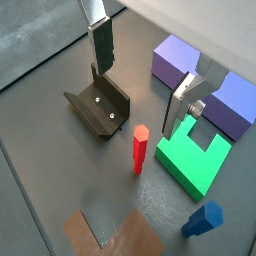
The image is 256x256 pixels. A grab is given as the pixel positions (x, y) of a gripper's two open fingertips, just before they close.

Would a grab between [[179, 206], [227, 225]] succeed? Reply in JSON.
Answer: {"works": true}

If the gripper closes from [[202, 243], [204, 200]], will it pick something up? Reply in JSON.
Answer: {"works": true}

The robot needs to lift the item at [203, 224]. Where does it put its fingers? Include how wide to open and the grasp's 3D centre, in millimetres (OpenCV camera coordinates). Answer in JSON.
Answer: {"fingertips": [[193, 199], [213, 243]], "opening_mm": 42, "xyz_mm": [99, 89, 198]}

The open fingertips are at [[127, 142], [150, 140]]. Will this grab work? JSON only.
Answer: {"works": true}

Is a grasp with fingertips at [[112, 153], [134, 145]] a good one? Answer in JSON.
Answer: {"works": false, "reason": "finger_hits_object"}

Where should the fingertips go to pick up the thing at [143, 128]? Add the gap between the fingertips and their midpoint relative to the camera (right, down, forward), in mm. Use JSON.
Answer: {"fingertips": [[126, 144], [153, 149]], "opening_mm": 43, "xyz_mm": [23, 22, 243]}

